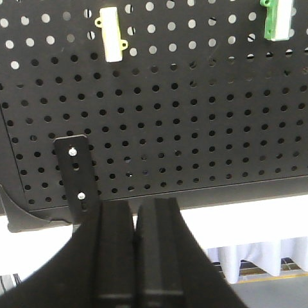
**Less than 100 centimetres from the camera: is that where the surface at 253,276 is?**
no

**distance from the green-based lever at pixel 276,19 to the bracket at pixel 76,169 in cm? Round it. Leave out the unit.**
20

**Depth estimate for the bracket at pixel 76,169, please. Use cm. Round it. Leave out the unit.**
28

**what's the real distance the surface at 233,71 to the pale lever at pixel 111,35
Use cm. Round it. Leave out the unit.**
11

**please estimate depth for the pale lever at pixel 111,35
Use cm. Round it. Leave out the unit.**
23

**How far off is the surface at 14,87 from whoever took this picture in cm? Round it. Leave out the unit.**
25

